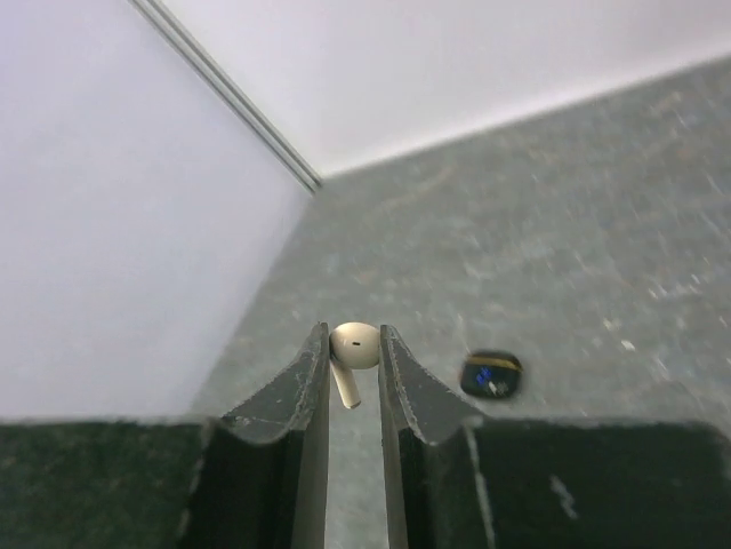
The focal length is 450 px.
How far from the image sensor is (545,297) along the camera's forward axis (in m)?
0.423

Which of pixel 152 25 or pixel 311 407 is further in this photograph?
pixel 152 25

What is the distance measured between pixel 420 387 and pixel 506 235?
17.47 inches

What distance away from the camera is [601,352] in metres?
0.358

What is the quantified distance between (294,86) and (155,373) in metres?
0.549

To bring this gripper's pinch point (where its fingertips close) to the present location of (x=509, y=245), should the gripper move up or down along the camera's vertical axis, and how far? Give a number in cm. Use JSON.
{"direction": "up", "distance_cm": 5.4}

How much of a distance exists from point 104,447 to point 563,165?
564 millimetres

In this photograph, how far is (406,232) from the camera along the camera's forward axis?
62.9 centimetres

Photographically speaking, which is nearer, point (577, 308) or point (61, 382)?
point (577, 308)

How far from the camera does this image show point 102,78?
70.4 cm

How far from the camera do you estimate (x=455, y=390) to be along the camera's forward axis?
1.384 feet

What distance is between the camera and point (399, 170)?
752 millimetres

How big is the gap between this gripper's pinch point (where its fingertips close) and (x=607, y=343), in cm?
29.2

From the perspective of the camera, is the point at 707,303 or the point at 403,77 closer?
the point at 707,303

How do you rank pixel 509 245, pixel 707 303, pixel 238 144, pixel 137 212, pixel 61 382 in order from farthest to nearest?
pixel 238 144 → pixel 137 212 → pixel 61 382 → pixel 509 245 → pixel 707 303

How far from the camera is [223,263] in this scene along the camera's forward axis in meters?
0.838

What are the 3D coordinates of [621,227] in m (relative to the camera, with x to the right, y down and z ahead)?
(0.244, -0.046, 0.418)

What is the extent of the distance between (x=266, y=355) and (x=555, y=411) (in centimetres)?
42.3

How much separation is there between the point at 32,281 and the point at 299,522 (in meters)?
0.730

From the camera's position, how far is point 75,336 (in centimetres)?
66.4

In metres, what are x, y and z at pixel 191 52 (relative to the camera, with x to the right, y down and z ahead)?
(-0.307, -0.399, 0.791)

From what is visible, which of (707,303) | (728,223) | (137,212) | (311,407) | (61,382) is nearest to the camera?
(311,407)

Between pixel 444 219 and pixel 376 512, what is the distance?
0.361m

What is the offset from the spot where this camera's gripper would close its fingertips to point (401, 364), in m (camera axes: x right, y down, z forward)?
(0.011, 0.001, -0.042)

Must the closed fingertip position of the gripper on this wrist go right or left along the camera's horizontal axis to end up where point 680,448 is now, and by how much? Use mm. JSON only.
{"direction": "right", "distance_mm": 25}

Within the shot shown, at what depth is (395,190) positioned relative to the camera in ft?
2.352

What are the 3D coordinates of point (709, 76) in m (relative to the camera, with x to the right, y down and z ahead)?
(0.363, -0.209, 0.464)
